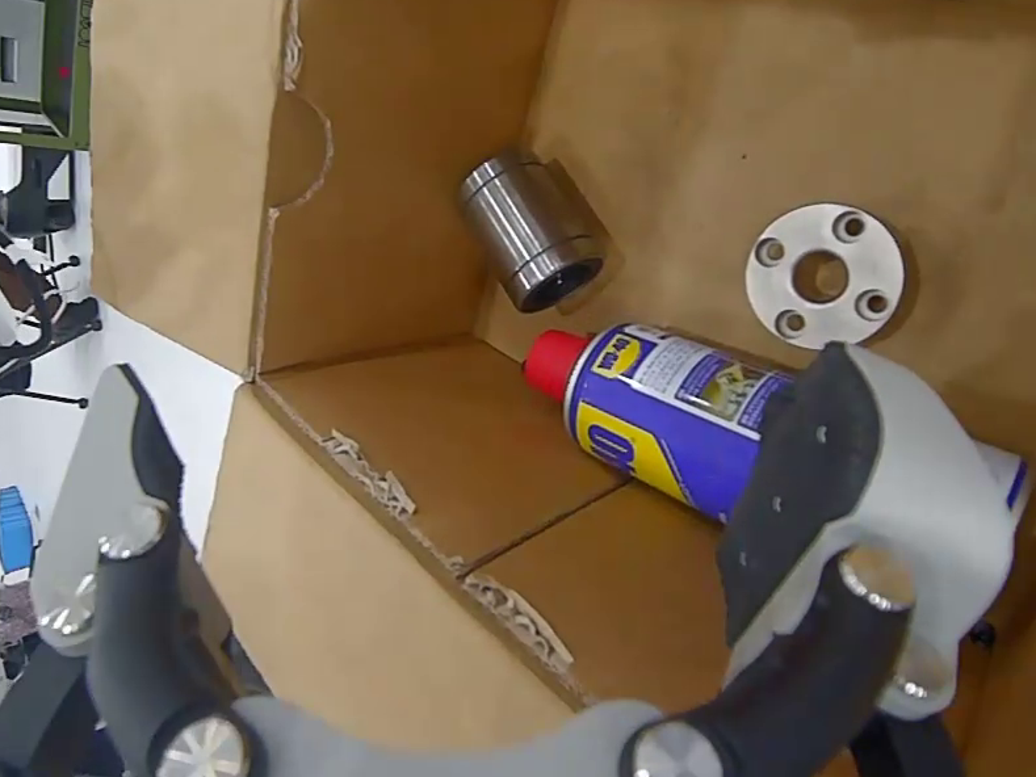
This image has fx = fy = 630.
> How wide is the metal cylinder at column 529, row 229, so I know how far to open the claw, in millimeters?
The true width of the metal cylinder at column 529, row 229 is 48 mm.
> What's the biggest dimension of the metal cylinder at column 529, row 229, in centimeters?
The real-world length of the metal cylinder at column 529, row 229 comes to approximately 8.1 cm.
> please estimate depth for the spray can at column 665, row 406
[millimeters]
The spray can at column 665, row 406 is at a depth of 249 mm.
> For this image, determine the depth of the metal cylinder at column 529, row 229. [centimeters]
The metal cylinder at column 529, row 229 has a depth from the camera of 31.1 cm.
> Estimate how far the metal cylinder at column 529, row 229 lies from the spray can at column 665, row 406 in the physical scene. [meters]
Between the spray can at column 665, row 406 and the metal cylinder at column 529, row 229, the distance is 0.113 m.
